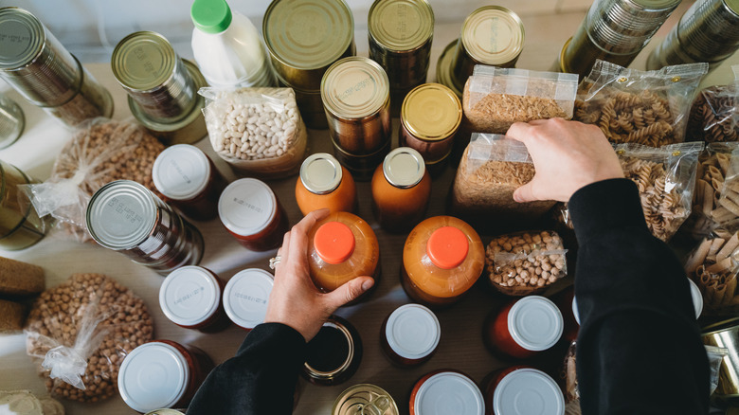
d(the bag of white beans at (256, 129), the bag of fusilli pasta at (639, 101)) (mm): 413
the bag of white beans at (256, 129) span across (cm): 10.1
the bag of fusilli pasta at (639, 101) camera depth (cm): 54.8
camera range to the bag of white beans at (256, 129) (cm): 56.5
